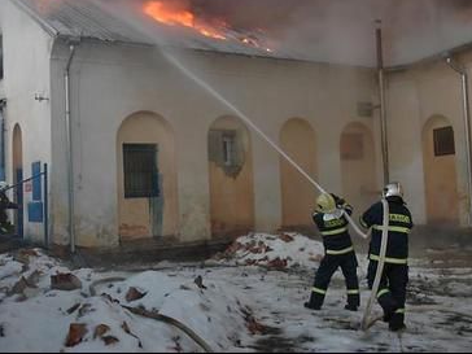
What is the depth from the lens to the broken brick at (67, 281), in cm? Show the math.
Edges: (50, 281), (81, 282)
Actual size across the line of sight ≈ 32.3 cm
Size in pixels = √((81 − 50)² + (282 − 281)²) = 31 px
Focal length ≈ 570 px
Depth = focal length × actual size ÷ size in pixels = 570 × 32.3 ÷ 31 = 593.9 cm
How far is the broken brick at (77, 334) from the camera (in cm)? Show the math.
Edges: (73, 322), (73, 346)
Actual size across the line of sight ≈ 19.3 cm
Size in pixels = 346 − 322 = 24 px
Depth = focal length × actual size ÷ size in pixels = 570 × 19.3 ÷ 24 = 458.4 cm
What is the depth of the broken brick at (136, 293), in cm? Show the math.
Edges: (125, 294), (145, 293)
Actual size across the line of sight ≈ 22.2 cm
Size in pixels = √((145 − 125)² + (294 − 293)²) = 20 px
Depth = focal length × actual size ÷ size in pixels = 570 × 22.2 ÷ 20 = 632.7 cm
